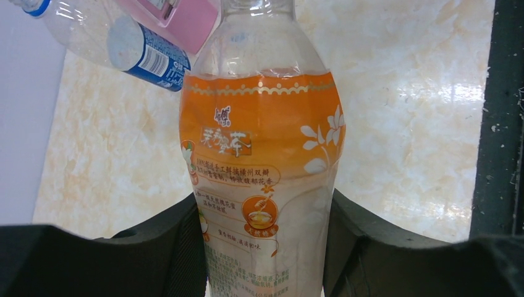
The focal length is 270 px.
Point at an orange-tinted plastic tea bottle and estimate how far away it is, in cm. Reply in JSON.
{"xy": [262, 126], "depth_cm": 7.6}
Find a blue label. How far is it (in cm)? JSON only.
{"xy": [162, 64], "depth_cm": 29.2}
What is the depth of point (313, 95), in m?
0.078
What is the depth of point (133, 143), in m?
0.446
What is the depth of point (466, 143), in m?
0.276
